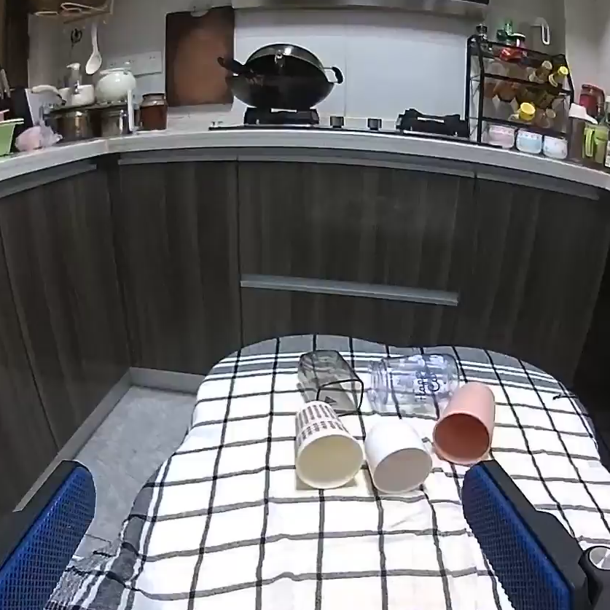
### If the camera image is displayed rotated a half-turn, which side, left or right, would the wok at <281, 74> be on relative to the pink cup at <463, 433>?
A) left
B) right
B

### If something is placed just right of the pink cup at <463, 433> in the picture, is it on the side of the pink cup at <463, 433> that faces the wok?
A) yes
B) no
B

### With one ping from a sonar on the camera, would it pick up the echo off the white cup at <399, 459> before the one off the wok?
A) yes
B) no
A

### If only the left half of the picture were kept, would the part of the spice rack at <500, 68> be cropped out?
A) no
B) yes
B

